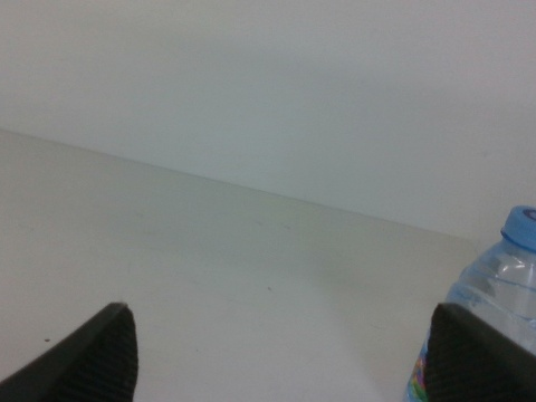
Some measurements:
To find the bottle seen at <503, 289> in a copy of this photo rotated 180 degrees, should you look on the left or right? Left.
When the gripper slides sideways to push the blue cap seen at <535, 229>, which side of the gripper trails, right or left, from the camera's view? Left.
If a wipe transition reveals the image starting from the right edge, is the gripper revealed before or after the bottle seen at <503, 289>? After.
